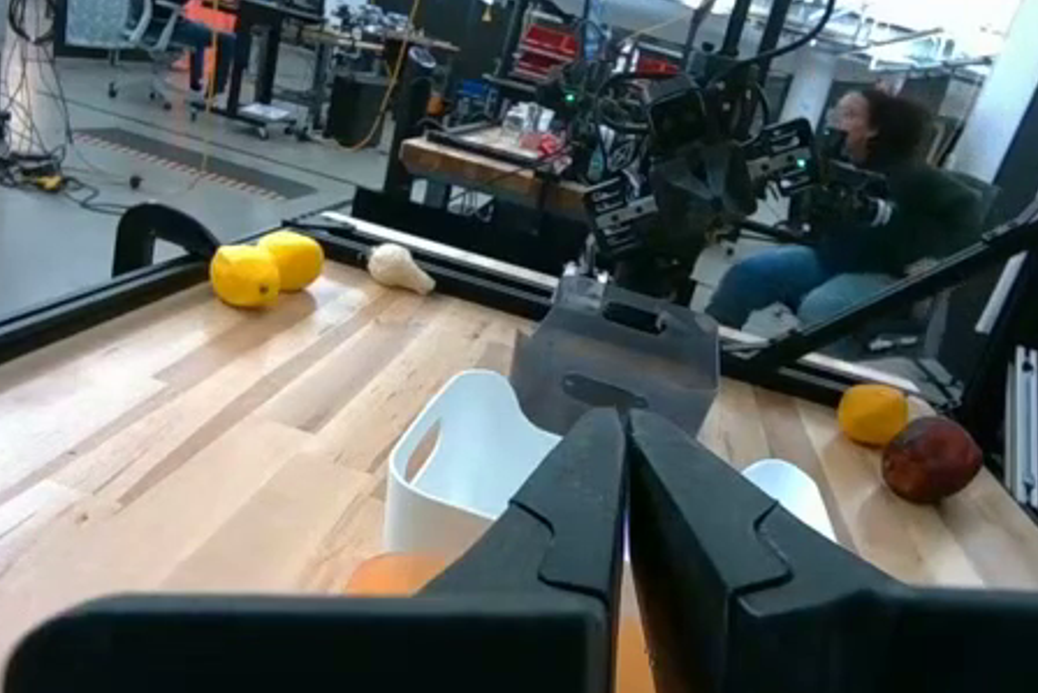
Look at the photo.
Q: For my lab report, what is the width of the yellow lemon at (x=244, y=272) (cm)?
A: 5.2 centimetres
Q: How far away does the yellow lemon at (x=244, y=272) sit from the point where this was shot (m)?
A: It's about 0.599 metres away.
